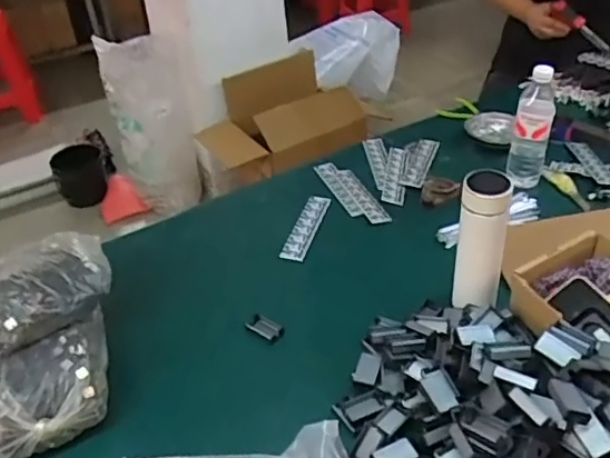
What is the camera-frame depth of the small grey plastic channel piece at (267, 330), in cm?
94.1
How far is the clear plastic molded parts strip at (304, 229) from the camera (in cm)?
114.2
